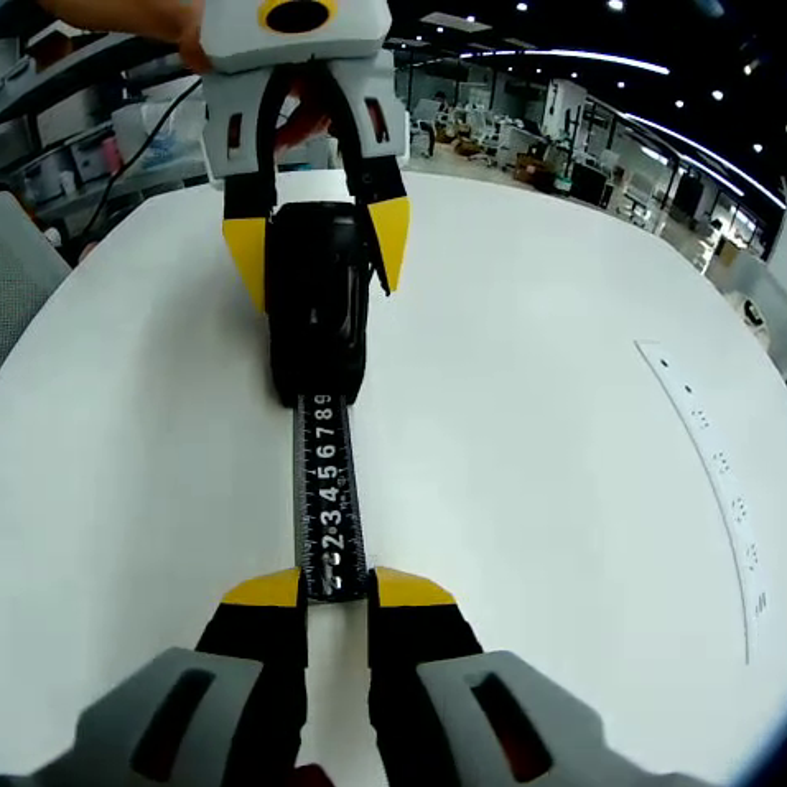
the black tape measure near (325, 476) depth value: 13.6cm
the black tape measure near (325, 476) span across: 2.3cm
